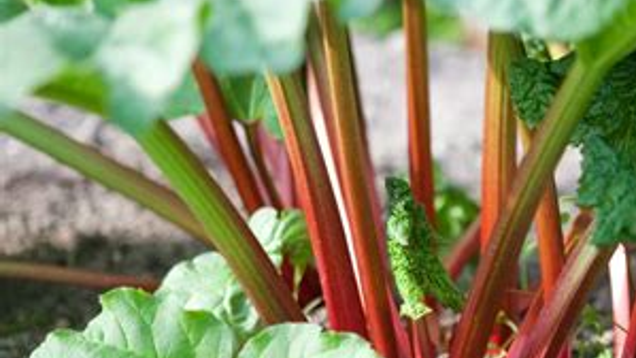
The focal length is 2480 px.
- Give me the longest visible dimension of the curled new leaf seen at (415, 254).
A) 0.49 m B) 0.22 m C) 0.10 m D) 0.05 m
- C
- For my lab report, what is the width of the curled new leaf seen at (415, 254)?
A) 0.14 m B) 0.03 m C) 0.07 m
- B
- Can you tell how far the red rhubarb stalk seen at (358, 194) is from the camera?
A) 0.93 m B) 0.48 m C) 1.82 m
- C
